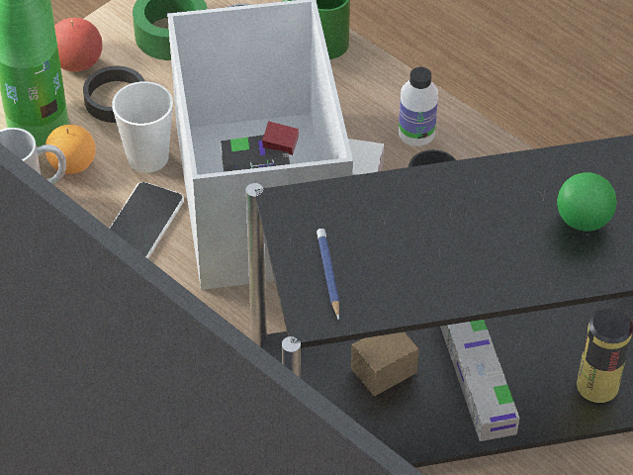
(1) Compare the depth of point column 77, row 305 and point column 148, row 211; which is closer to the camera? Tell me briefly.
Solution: Closer: point column 77, row 305
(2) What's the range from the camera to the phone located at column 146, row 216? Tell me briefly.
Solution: About 2.42 m from the camera.
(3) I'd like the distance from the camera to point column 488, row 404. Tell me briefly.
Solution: 2.17 m.
